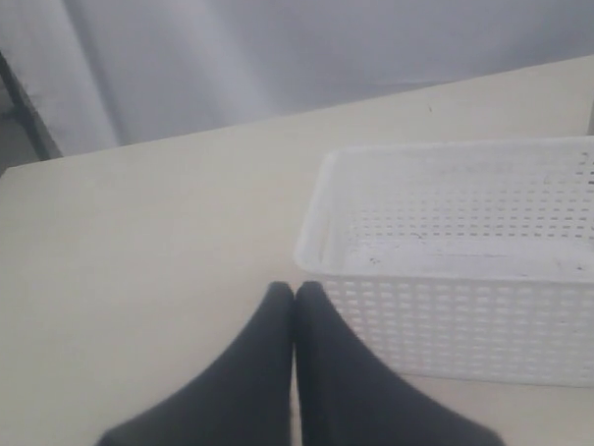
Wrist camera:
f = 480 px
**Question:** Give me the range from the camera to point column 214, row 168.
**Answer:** 59.9 centimeters.

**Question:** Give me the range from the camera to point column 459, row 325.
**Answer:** 28.1 centimeters.

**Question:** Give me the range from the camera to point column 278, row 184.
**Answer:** 54.4 centimeters.

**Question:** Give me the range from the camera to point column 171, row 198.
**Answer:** 55.2 centimeters.

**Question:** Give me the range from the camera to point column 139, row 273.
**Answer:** 44.9 centimeters.

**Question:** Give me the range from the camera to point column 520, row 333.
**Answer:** 27.4 centimeters.

